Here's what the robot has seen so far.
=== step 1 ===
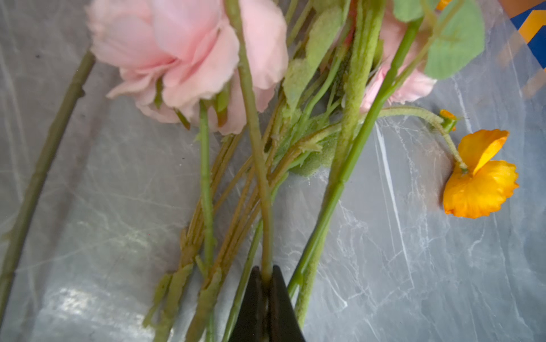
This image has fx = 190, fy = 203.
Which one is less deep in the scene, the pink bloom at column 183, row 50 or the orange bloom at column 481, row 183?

pink bloom

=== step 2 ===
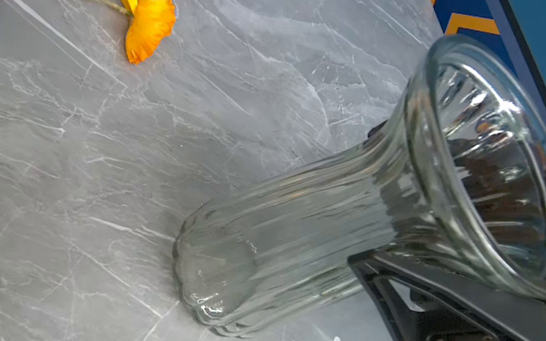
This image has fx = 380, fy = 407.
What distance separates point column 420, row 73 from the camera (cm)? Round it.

17

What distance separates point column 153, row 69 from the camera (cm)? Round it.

34

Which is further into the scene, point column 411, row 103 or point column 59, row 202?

point column 59, row 202

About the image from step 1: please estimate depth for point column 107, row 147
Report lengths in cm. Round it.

9

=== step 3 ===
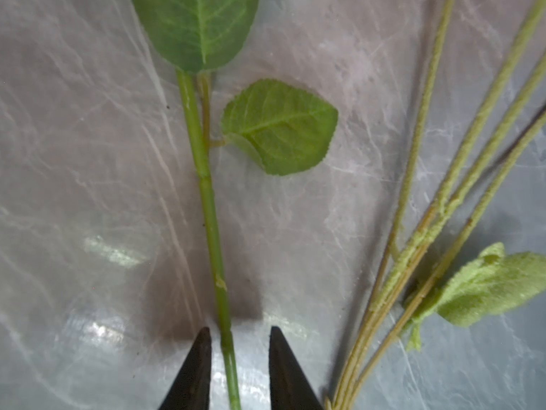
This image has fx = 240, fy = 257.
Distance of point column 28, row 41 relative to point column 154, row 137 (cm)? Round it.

5

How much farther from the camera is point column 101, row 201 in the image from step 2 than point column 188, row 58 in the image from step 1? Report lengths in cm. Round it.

21

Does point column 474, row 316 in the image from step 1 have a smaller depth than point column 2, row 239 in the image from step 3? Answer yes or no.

No

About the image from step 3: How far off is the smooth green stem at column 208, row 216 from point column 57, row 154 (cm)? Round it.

6

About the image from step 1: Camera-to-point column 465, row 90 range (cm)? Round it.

20

